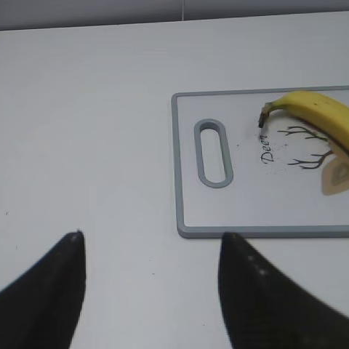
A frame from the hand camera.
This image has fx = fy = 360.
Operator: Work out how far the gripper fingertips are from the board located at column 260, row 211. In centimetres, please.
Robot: Distance is 28.8 centimetres.
